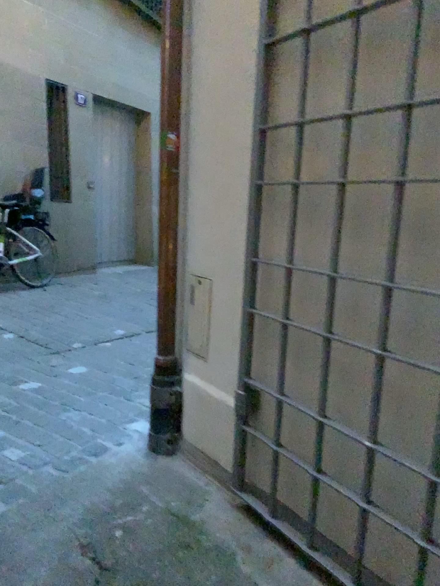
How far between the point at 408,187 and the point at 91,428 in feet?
5.29

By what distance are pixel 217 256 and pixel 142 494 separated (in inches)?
32.8

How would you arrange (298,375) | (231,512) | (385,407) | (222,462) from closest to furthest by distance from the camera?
1. (385,407)
2. (298,375)
3. (231,512)
4. (222,462)

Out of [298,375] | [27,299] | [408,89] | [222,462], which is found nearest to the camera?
[408,89]

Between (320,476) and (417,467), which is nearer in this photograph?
(417,467)

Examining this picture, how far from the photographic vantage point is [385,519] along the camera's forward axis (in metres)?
1.16

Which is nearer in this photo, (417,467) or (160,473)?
(417,467)

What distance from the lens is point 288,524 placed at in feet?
4.67

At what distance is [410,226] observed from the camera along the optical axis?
1059 millimetres

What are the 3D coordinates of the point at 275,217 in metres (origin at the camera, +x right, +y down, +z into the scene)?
(0.16, -0.20, 1.38)

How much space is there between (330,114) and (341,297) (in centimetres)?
46

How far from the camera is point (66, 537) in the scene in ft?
4.57

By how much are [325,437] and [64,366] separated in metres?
2.04

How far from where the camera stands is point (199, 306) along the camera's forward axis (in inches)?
70.4

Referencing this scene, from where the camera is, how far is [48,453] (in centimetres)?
184

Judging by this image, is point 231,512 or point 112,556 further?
point 231,512

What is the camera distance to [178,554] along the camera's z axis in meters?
1.36

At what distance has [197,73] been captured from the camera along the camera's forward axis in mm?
1709

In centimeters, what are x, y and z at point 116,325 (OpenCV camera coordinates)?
(-85, 32, 409)

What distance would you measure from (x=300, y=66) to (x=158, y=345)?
107cm

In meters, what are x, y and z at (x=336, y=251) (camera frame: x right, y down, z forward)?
(0.29, -0.09, 1.22)

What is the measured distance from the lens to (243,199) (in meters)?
1.54

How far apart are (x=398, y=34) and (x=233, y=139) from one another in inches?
24.3
